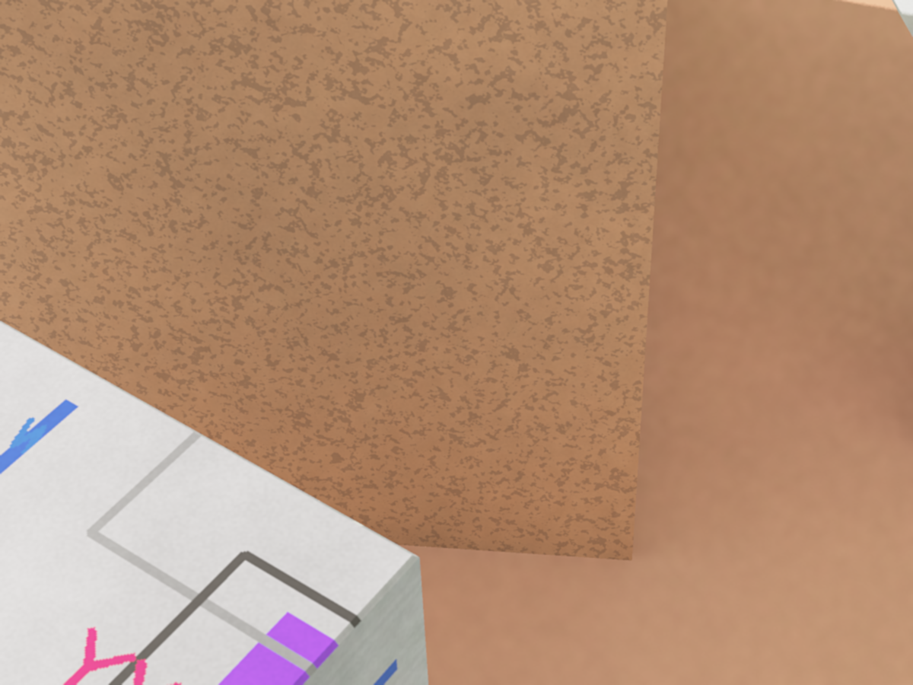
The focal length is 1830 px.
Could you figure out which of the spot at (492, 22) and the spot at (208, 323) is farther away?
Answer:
the spot at (208, 323)
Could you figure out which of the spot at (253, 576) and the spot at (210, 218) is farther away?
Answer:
the spot at (210, 218)
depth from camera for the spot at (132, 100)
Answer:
around 427 mm
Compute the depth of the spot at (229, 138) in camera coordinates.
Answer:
around 432 mm
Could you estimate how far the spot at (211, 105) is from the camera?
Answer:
around 425 mm
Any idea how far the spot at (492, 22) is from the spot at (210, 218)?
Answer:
around 94 mm
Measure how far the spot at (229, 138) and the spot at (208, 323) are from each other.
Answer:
around 64 mm
